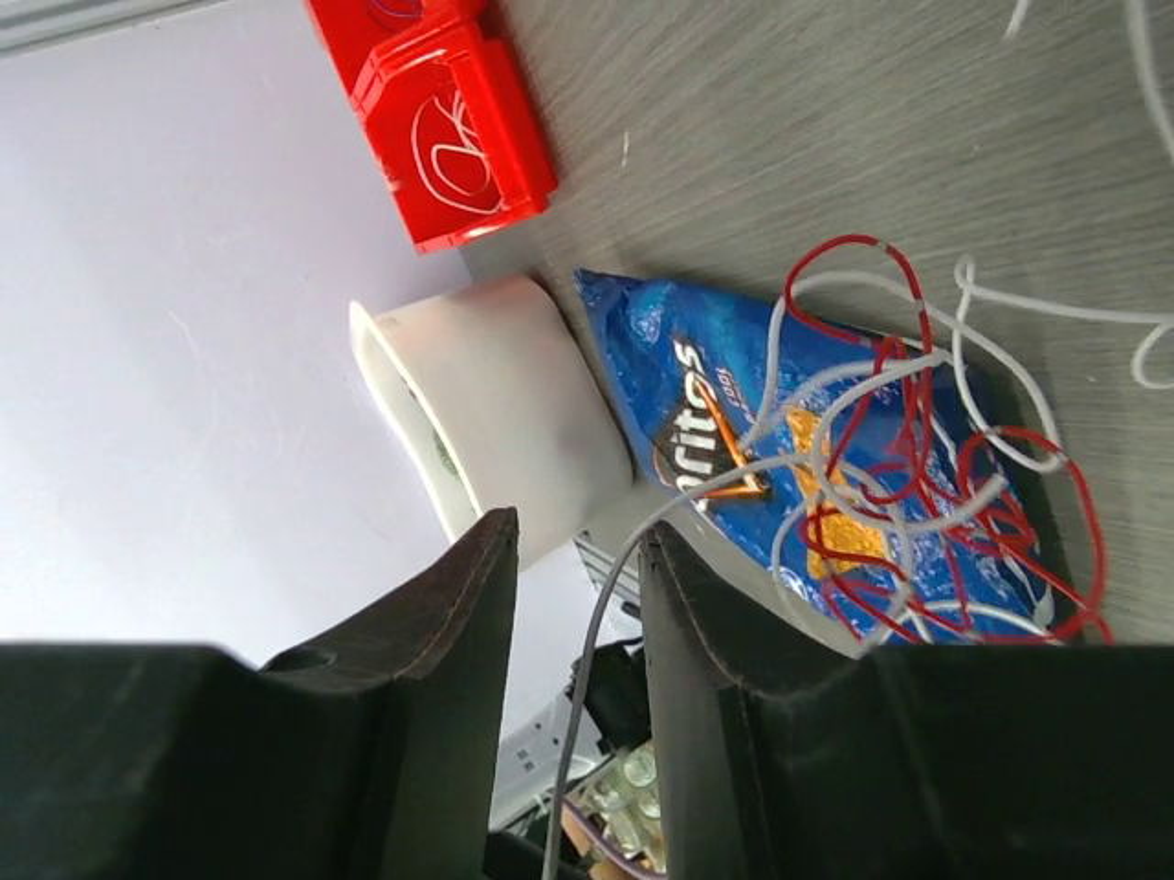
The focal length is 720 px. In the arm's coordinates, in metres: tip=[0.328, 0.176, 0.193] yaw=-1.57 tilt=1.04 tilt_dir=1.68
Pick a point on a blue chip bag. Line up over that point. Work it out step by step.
Blue chip bag: pixel (666, 334)
Where the gripper would land: (1115, 245)
Gap right in the picture: about -0.157 m
Gap up in the picture: about -0.169 m
Picture right, in the arm's axes = (cos(yaw), sin(yaw)) = (cos(-1.57), sin(-1.57)) = (0.001, -1.000)
Picture up, in the arm's axes = (-sin(yaw), cos(yaw)) = (1.000, 0.001)
Move = gap right * picture right + gap up * picture up = -0.157 * (0.001, -1.000) + (-0.169) * (1.000, 0.001) = (-0.169, 0.157) m
Goal = tip + move = (0.328, 0.176) + (-0.169, 0.157) = (0.159, 0.333) m
Length of the move = sqrt((-0.169)^2 + 0.157^2) = 0.231 m
Lined up to begin with (within 0.02 m)? 0.231 >= 0.02, so no
